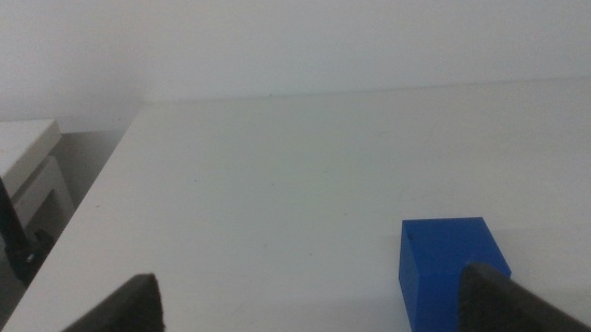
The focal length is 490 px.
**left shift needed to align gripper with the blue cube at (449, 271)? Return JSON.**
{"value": false}

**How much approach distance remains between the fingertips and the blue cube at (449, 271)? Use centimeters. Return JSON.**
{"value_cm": 13.5}

